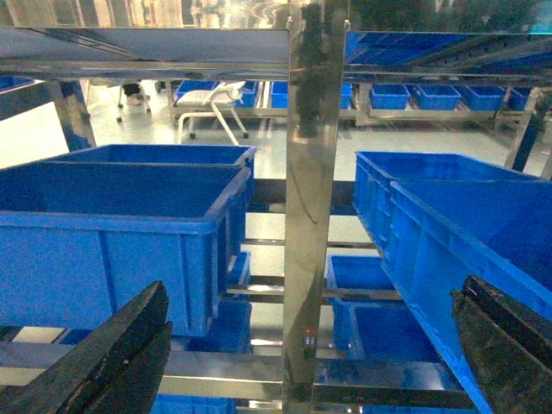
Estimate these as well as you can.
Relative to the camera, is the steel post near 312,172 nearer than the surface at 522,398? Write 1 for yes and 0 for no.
0
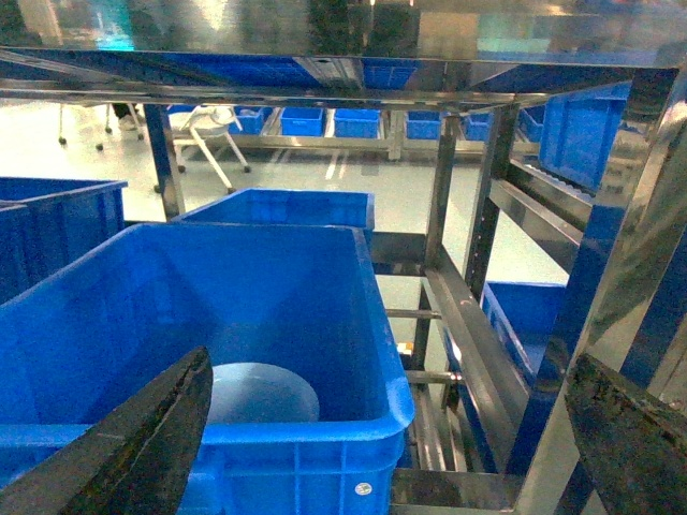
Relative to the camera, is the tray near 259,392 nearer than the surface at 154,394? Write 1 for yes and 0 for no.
0
